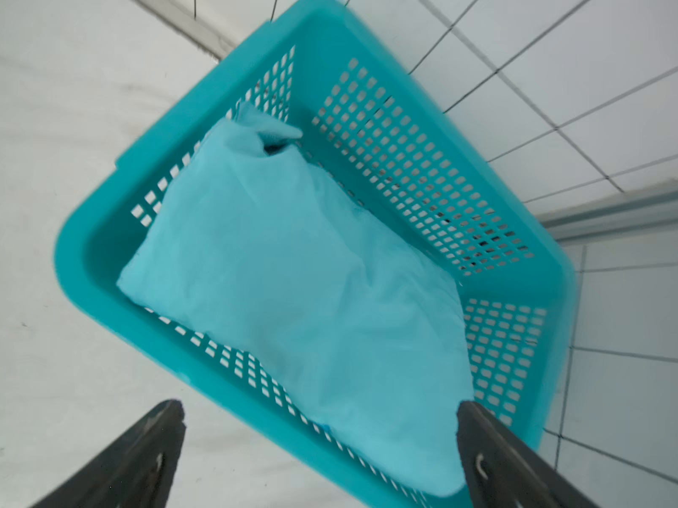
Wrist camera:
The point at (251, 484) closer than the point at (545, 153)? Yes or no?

Yes

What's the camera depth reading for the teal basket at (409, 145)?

Around 257 millimetres.

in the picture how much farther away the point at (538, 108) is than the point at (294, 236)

70 millimetres behind.

